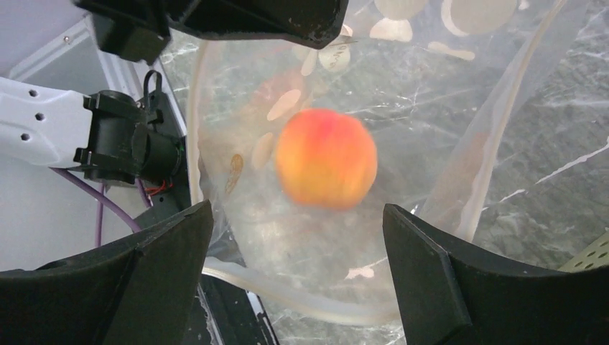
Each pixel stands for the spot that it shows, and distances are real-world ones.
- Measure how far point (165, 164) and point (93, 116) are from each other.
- 4.5 in
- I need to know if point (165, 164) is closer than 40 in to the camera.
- yep
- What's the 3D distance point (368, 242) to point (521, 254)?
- 6.2 in
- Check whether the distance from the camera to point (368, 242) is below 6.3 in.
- nope
